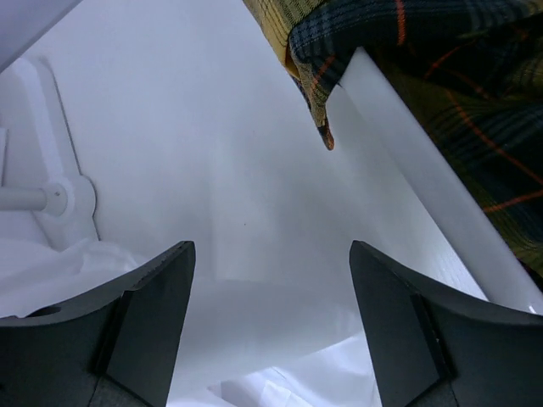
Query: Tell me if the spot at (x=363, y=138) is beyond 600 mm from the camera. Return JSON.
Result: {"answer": false}
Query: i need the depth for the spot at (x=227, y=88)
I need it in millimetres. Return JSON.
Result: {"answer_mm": 314}
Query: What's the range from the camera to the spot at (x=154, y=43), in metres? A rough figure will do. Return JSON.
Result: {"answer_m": 0.35}
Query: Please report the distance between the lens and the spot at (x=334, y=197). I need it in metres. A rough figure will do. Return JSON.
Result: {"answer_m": 0.28}
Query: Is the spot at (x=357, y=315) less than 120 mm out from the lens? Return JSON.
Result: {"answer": false}
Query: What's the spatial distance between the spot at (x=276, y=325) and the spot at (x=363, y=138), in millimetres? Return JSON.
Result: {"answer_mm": 173}
